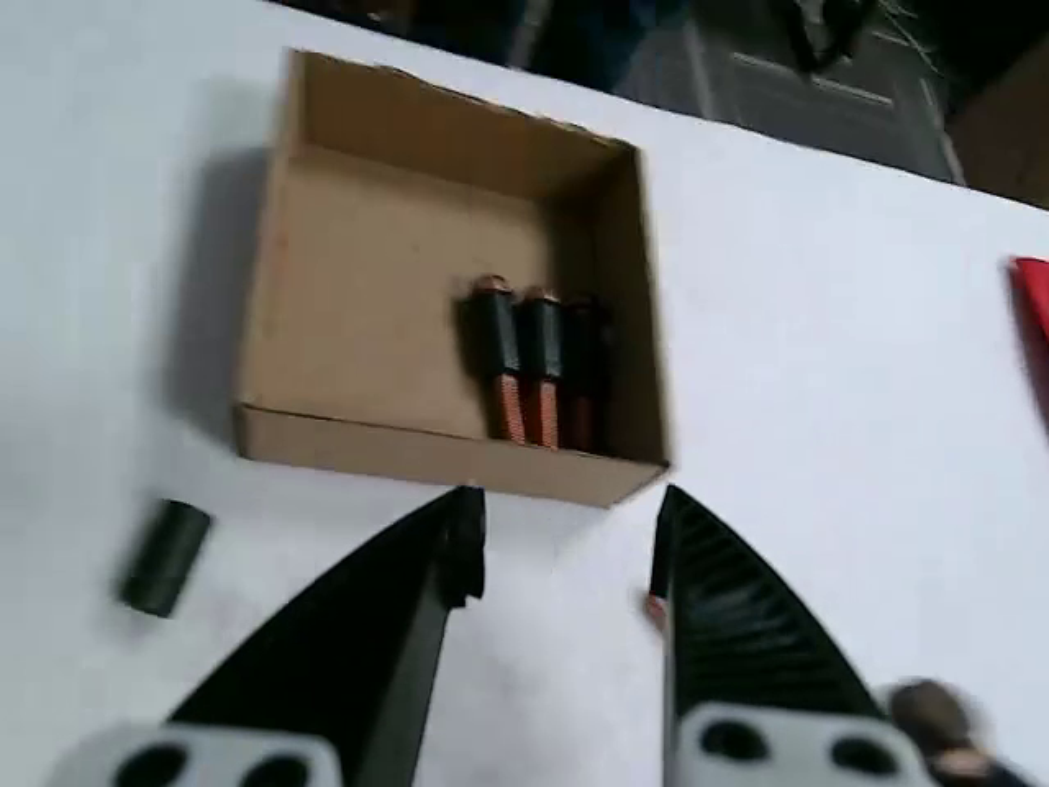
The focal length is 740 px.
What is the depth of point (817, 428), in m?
0.376
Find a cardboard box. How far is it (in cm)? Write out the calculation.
Location: (413, 187)
Endpoints: (446, 483), (496, 107)
Size in pixels = √((496 − 446)² + (483 − 107)²) = 379 px
True size ≈ 16.6 cm
Distance from the camera = focal length × true size / size in pixels = 740 × 16.6 / 379 = 32.4 cm
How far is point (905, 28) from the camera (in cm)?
214.8
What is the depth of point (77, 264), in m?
0.295
